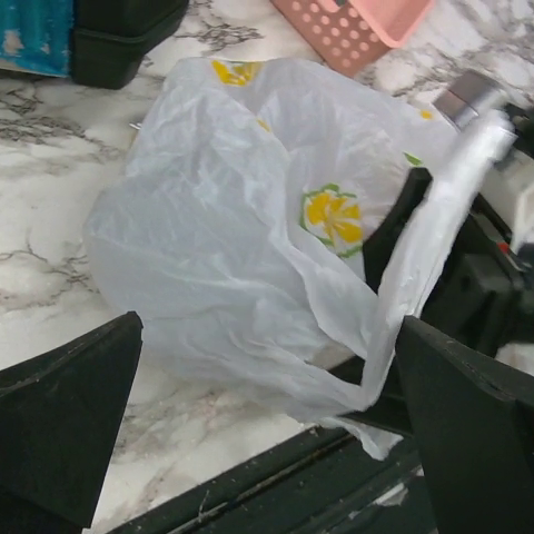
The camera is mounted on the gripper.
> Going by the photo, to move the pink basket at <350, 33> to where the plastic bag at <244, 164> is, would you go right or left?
left
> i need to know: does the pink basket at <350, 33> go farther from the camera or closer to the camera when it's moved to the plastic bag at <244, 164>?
closer
